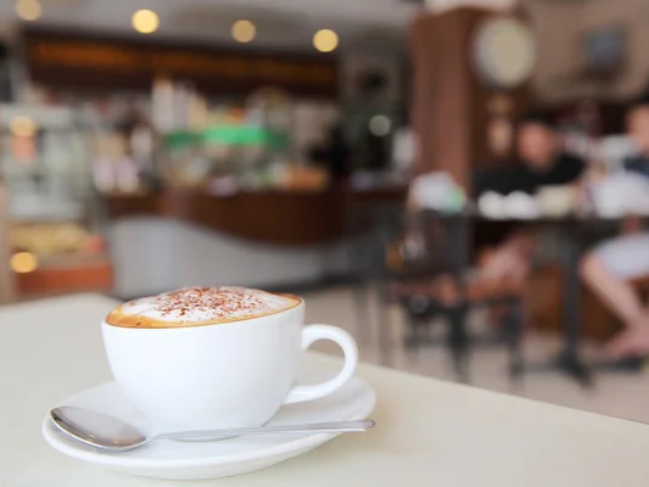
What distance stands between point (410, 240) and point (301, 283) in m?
2.54

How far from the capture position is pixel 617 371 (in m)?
3.62

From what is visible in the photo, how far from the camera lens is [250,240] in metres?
6.05

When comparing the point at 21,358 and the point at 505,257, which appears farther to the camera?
the point at 505,257

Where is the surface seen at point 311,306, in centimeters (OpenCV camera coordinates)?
(-11, 51, 565)

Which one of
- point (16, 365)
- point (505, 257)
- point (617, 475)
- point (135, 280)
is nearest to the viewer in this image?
point (617, 475)

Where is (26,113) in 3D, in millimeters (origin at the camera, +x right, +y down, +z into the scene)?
(-2128, -925, 4958)

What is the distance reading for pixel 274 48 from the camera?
847cm

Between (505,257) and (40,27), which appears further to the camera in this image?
(40,27)

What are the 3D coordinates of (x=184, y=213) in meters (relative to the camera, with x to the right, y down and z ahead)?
(-1.13, -0.24, 5.60)

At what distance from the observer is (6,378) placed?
761 mm

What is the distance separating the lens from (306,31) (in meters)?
7.94

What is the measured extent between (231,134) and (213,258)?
1076 millimetres

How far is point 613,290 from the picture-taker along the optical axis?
3739 mm

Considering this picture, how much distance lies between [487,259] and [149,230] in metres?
2.77

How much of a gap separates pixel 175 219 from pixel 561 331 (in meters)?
3.10

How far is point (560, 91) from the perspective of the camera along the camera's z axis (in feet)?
26.1

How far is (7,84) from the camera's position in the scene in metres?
7.17

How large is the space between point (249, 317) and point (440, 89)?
4.98 m

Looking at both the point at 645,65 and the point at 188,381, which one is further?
the point at 645,65

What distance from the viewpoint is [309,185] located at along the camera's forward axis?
6389 millimetres

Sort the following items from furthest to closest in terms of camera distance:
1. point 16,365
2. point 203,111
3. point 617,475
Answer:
1. point 203,111
2. point 16,365
3. point 617,475

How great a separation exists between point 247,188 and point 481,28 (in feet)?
7.55
